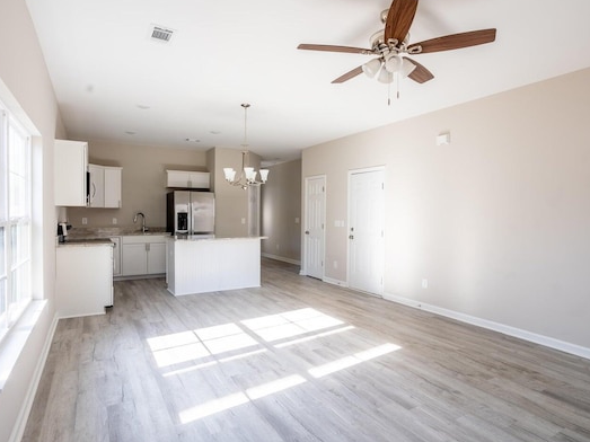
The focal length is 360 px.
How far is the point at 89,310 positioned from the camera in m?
4.59

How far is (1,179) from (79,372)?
1.67 meters

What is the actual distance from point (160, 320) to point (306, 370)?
2.17 metres

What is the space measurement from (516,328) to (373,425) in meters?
2.58

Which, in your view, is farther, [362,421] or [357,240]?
[357,240]

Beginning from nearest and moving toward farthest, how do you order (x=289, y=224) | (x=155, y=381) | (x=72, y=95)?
(x=155, y=381) < (x=72, y=95) < (x=289, y=224)

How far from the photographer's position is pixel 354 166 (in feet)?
20.5

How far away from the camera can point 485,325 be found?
422 cm

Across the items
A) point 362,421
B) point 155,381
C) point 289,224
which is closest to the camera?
point 362,421

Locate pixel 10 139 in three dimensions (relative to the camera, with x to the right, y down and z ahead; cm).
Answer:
(-202, -58, 254)

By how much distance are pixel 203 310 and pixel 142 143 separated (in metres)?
4.29

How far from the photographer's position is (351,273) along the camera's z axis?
6.36 metres

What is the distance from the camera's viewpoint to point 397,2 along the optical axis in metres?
2.05

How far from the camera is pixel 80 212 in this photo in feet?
23.1

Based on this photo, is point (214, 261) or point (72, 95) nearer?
point (72, 95)

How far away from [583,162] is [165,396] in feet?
13.9

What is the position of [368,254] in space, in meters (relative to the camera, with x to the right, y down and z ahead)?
(1.23, 0.56, 5.98)

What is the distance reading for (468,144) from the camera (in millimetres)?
4444

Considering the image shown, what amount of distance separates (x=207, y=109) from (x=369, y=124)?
248 cm

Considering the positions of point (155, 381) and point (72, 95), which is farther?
point (72, 95)

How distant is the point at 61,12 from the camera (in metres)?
2.57

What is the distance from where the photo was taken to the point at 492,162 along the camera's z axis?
4188 millimetres

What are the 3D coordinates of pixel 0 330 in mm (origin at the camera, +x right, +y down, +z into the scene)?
(-1827, 683, 2207)
